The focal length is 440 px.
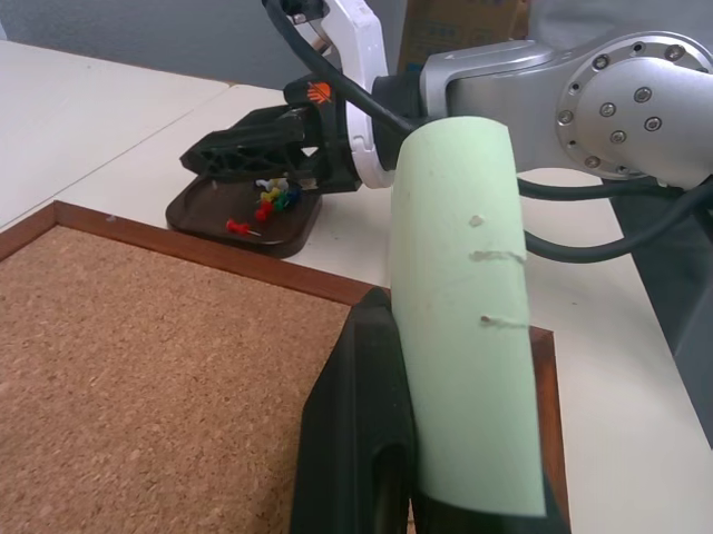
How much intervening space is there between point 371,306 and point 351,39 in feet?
0.506

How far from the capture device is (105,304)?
7.94 inches

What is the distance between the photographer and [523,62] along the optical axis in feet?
0.586

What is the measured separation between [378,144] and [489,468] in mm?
178

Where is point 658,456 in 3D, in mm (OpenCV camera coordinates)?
(121, 74, 173)

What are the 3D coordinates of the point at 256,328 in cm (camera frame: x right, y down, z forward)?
(-4.5, 2.6, 19.9)

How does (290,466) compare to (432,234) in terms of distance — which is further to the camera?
(290,466)

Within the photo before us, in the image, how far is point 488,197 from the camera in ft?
0.204

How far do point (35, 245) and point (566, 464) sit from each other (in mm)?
272

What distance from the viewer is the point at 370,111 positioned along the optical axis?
17.9 centimetres

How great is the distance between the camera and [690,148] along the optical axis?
6.33 inches

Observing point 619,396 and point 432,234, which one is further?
point 619,396

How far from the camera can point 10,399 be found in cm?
16.0

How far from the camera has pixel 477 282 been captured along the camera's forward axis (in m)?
0.059

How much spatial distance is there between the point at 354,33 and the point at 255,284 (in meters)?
0.126

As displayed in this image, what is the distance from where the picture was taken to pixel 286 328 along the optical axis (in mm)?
201

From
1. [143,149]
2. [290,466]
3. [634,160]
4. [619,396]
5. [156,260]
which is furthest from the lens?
[143,149]

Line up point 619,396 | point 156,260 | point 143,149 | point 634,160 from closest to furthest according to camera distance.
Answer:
1. point 634,160
2. point 619,396
3. point 156,260
4. point 143,149

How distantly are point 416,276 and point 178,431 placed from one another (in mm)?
130

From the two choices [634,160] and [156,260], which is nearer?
[634,160]

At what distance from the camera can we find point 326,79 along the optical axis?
0.525ft

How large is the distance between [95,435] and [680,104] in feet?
0.789

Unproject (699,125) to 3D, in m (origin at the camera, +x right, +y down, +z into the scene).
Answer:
(0.124, -0.053, 0.156)
